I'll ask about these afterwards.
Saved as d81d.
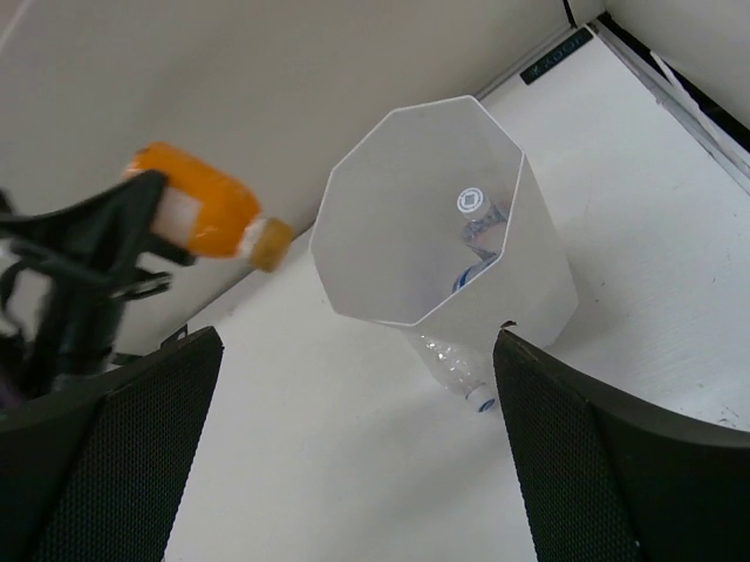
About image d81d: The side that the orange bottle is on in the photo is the left.
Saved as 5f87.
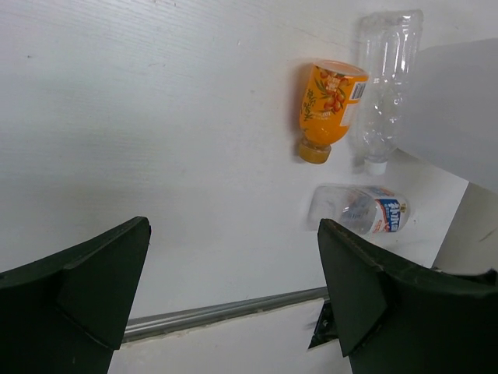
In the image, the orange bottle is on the right.
